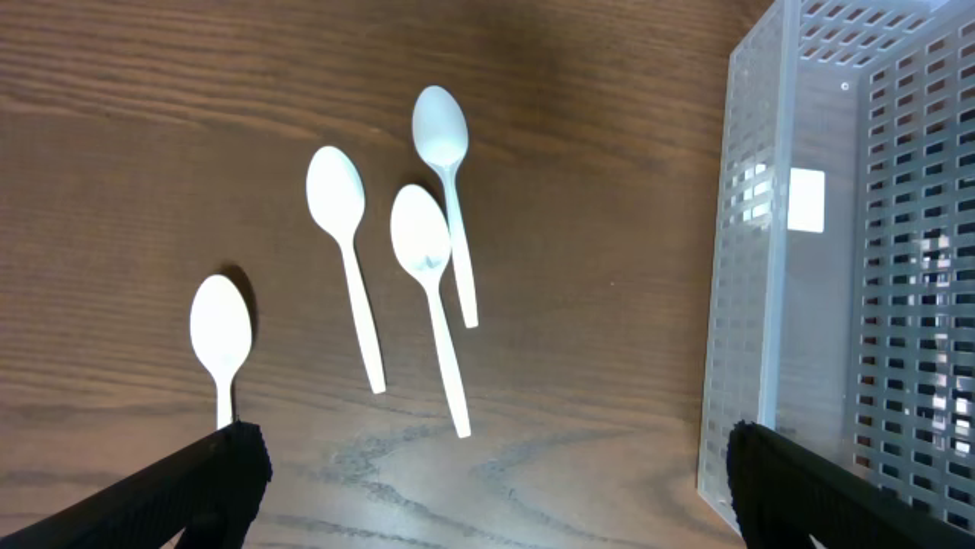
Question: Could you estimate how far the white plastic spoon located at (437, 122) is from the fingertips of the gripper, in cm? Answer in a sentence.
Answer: The fingertips are 28.0 centimetres from the white plastic spoon located at (437, 122).

